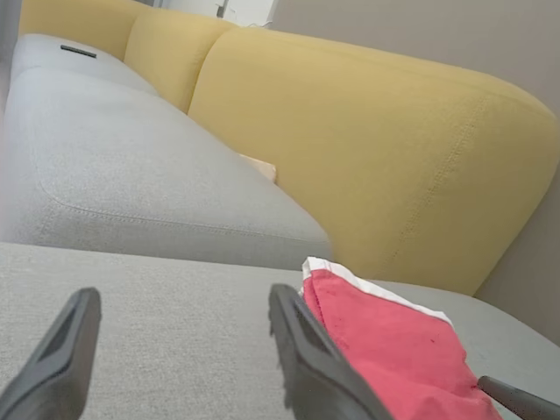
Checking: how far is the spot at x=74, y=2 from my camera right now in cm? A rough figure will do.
The depth is 240 cm.

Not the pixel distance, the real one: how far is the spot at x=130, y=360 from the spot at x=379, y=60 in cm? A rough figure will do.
89 cm

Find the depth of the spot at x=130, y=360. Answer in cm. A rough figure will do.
Depth: 25 cm.

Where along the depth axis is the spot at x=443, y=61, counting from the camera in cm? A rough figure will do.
Roughly 120 cm from the viewpoint.

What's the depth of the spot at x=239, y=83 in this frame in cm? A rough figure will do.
Maybe 137 cm.

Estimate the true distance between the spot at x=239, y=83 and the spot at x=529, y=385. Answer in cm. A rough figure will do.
Roughly 112 cm in a straight line.

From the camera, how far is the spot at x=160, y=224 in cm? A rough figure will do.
The camera is 61 cm from the spot at x=160, y=224.

